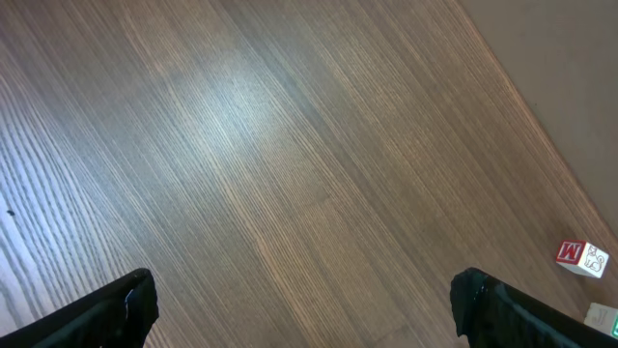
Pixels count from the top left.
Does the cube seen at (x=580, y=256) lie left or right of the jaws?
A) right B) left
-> A
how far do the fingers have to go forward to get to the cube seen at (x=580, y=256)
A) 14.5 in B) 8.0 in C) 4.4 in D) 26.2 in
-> B
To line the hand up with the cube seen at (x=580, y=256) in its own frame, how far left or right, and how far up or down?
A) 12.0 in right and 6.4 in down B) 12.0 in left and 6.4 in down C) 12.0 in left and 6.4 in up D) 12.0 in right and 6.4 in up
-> A
